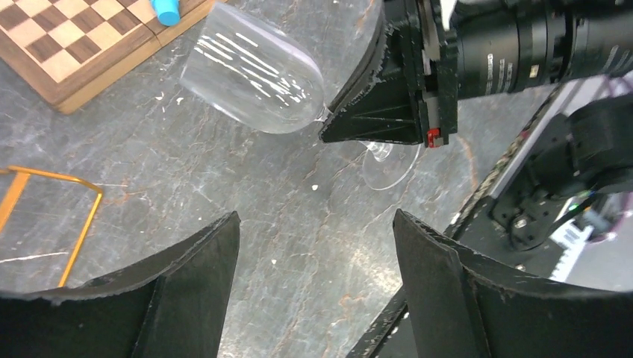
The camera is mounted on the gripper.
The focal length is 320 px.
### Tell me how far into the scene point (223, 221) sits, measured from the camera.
130 mm

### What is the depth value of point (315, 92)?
233 mm

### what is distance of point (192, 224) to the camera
362 mm

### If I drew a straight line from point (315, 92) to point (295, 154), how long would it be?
172 mm

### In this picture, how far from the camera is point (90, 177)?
366 mm

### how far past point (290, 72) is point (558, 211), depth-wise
182 mm

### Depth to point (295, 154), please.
400 mm

